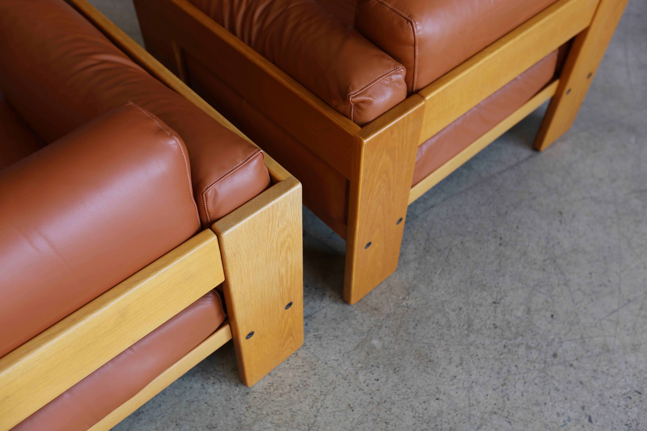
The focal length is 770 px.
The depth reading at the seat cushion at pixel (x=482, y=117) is 1.89 m.
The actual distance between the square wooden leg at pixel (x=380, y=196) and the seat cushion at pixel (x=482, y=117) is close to 0.40 m.
